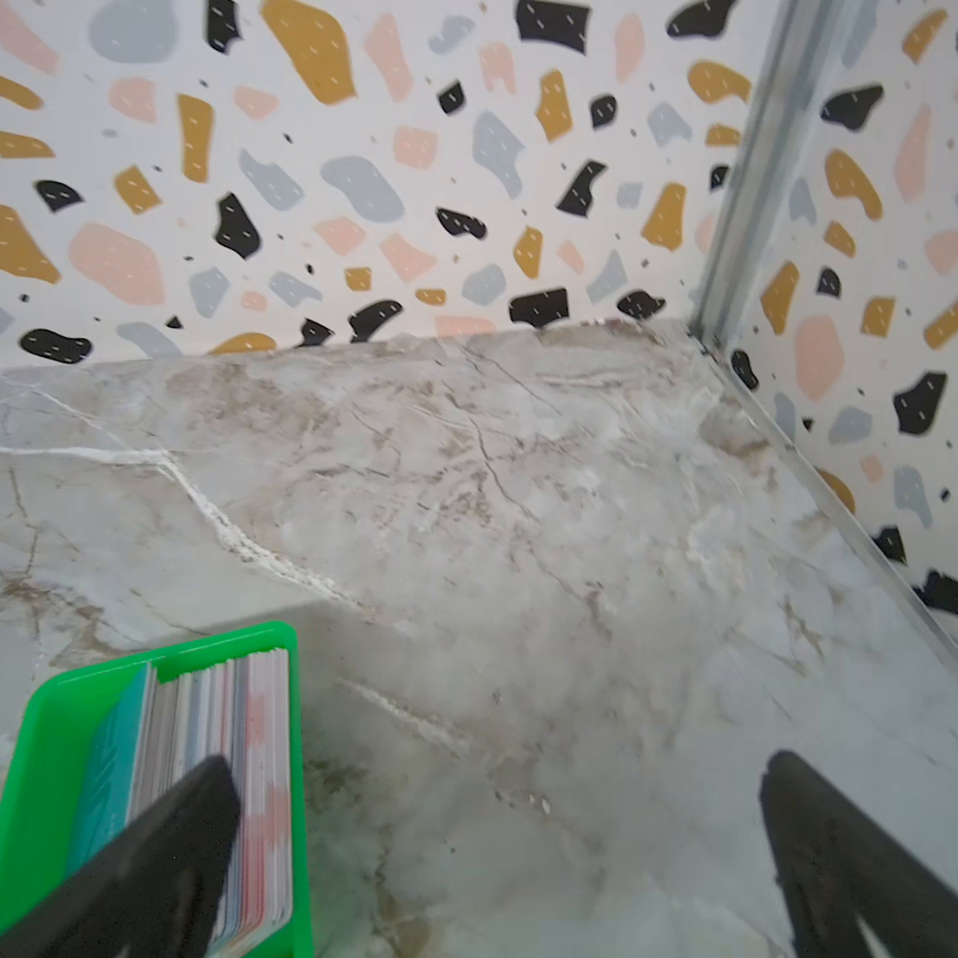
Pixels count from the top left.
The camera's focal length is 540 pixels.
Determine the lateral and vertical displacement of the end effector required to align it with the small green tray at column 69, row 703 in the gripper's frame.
It's 16.4 centimeters left and 7.8 centimeters down in the gripper's frame.
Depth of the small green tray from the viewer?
Roughly 20.6 centimeters from the viewpoint.
